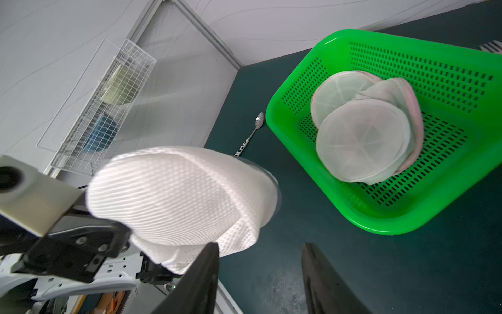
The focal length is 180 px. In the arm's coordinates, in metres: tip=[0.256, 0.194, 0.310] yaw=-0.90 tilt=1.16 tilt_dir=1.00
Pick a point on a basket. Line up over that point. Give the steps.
Basket: pixel (454, 76)
Spot straight below the gripper: (366, 272)
Gap right in the image ≈ 0.201 m
Gap up in the image ≈ 0.225 m
Image right, in the arm's axes = (cos(yaw), sin(yaw)) = (cos(-0.90), sin(-0.90)) = (0.622, -0.783)
Image up, in the arm's axes = (-sin(yaw), cos(yaw)) = (0.783, 0.622)
Move = gap right * image right + gap up * image up = 0.201 * (0.622, -0.783) + 0.225 * (0.783, 0.622) = (0.301, -0.017) m
Goal = tip + move = (0.256, 0.194) + (0.301, -0.017) = (0.557, 0.177) m
Length of the move = sqrt(0.301^2 + (-0.017)^2) = 0.301 m
Lined up to begin with (within 0.02 m)? 0.301 >= 0.02, so no
